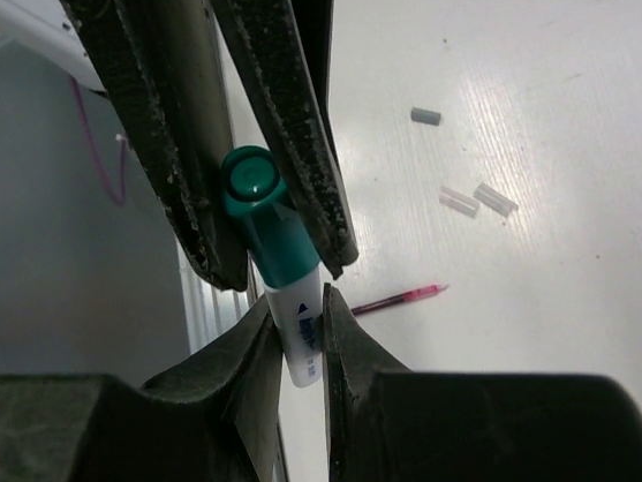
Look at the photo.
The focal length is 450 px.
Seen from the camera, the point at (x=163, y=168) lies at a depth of 7 centimeters.
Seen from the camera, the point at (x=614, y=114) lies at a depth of 43 centimeters.
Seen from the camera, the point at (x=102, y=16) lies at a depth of 5 centimeters.
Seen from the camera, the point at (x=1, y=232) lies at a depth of 71 centimeters.
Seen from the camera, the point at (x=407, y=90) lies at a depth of 51 centimeters.
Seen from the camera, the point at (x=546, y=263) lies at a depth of 43 centimeters.
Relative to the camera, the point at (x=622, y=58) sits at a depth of 44 centimeters.
